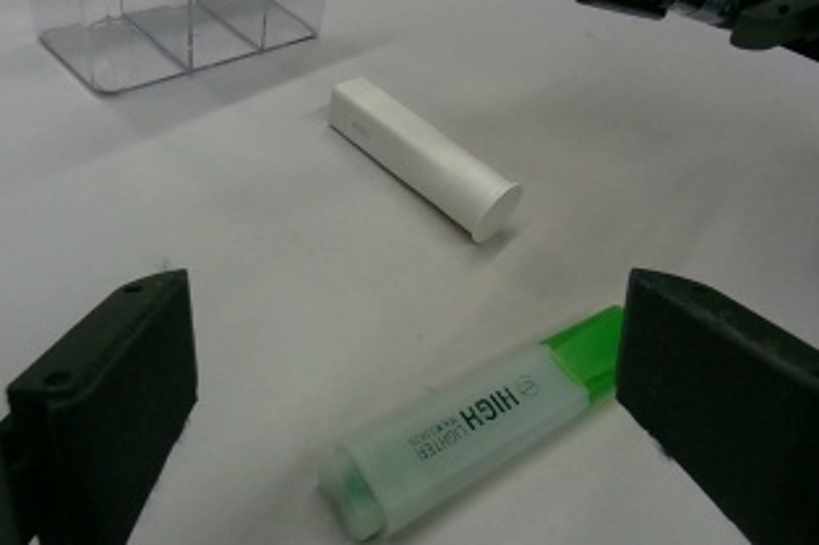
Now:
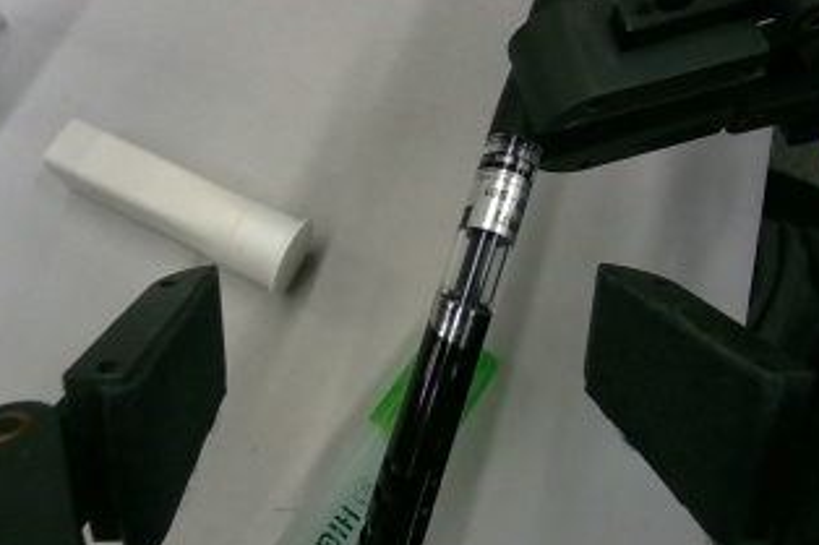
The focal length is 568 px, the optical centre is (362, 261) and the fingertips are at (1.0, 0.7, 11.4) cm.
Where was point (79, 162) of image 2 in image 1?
[358, 98]
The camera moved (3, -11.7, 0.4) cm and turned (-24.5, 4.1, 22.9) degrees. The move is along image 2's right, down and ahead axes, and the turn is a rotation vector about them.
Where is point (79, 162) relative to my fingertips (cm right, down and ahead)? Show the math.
Match in image 1: (358, 98)
Lens distortion: small
Without the rotation = (358, 98) rotated by (24.5, -4.1, -22.9) degrees = (174, -189)
Parallax in y = -189 - 162 = -351 px
Pixels from centre = -189 - 261 = -450 px
Depth = (focal length * move down - pixels from centre * move ahead) / parallax = (568 * (-11.7) - (-450) * 0.4) / (-351) = (-6645.6 - (-180)) / (-351) = -6465.6 / (-351) = 18.4 cm
Right of the camera = (x - centre x) * depth / focal length = (79 - 362) * 18.4 / 568 = -9.2 cm
Down from the camera = (y - centre y) * depth / focal length = (162 - 261) * 18.4 / 568 = -3.2 cm
From the fingertips = (right, down, depth) - fingertips = (-9.2, -3.2, 18.4) - (1.0, 0.7, 11.4) = (-10.2, -3.9, 7.0) cm
Between the fingers? no
